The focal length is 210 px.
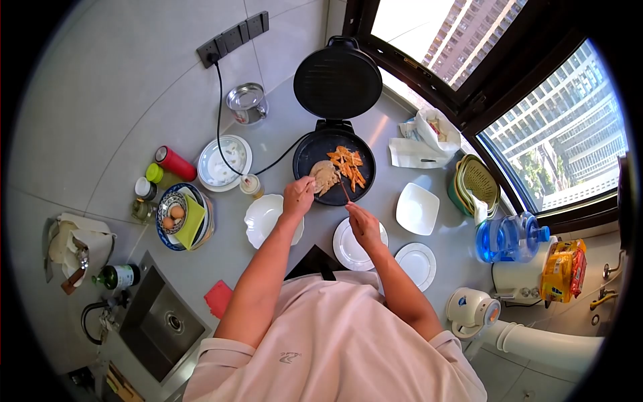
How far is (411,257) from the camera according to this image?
67.8 centimetres

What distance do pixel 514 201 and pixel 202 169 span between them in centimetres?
122.2

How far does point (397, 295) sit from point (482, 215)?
438 mm

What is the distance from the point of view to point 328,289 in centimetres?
43.5

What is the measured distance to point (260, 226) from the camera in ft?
2.041

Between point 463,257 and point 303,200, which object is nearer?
point 303,200

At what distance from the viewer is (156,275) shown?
633mm

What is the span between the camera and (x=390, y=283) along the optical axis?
46.5cm

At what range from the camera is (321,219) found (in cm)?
66.8

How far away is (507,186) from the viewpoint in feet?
1.797

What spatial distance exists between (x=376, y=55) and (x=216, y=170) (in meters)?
0.816

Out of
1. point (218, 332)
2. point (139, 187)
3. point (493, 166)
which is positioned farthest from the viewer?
point (493, 166)

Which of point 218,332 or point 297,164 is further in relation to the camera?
point 297,164

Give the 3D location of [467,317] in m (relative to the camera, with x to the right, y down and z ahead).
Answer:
(0.532, 0.415, 0.514)

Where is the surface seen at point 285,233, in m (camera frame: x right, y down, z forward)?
(-0.081, 0.070, 0.468)

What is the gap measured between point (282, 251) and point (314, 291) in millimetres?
114

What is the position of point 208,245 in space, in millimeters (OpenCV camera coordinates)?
(-392, 147, 633)

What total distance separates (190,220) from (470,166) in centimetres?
106.1

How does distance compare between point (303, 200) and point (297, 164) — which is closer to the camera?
point (303, 200)

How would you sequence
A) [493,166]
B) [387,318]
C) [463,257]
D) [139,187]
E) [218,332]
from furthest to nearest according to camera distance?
[463,257] > [493,166] > [139,187] > [387,318] > [218,332]

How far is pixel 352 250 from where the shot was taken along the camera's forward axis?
0.672 m

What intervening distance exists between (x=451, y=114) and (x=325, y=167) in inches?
22.81

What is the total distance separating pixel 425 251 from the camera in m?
0.677
